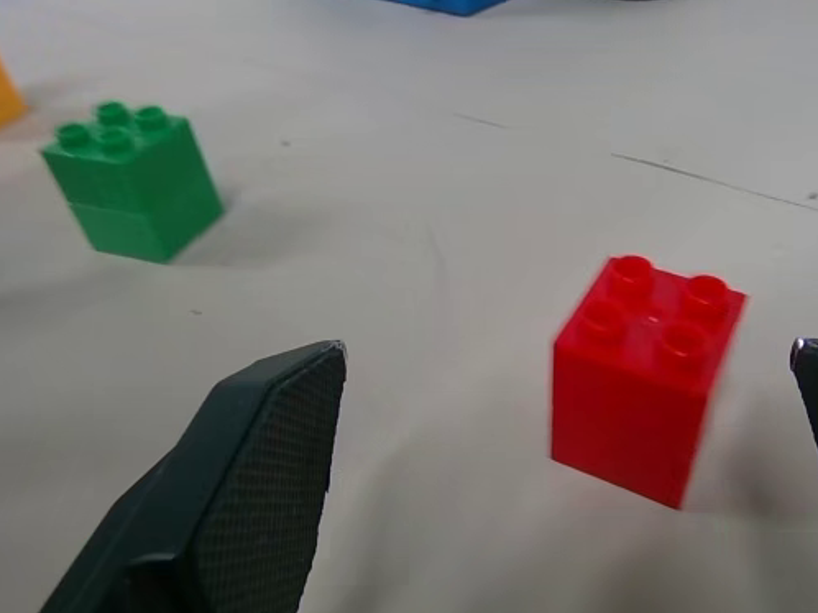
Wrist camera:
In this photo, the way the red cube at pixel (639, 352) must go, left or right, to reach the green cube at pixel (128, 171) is left.
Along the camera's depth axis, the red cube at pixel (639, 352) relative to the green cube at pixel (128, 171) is closer.
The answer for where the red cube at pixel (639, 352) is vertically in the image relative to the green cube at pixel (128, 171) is down.
